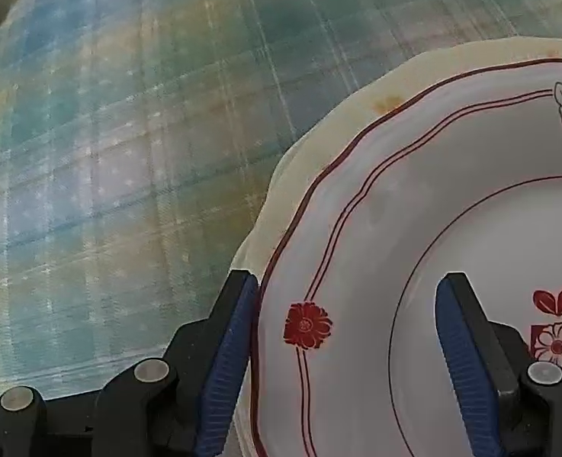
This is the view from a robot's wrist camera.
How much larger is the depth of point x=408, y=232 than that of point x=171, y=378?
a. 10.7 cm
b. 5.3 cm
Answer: b. 5.3 cm
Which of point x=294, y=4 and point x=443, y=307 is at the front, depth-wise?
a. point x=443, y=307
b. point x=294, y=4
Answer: a. point x=443, y=307
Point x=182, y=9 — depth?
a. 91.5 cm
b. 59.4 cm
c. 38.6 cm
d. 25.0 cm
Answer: d. 25.0 cm
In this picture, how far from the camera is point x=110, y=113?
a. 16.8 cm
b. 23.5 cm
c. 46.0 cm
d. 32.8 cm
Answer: b. 23.5 cm
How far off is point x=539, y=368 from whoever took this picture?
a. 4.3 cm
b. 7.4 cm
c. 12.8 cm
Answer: b. 7.4 cm
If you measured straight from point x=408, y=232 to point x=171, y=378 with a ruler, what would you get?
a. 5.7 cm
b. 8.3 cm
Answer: b. 8.3 cm
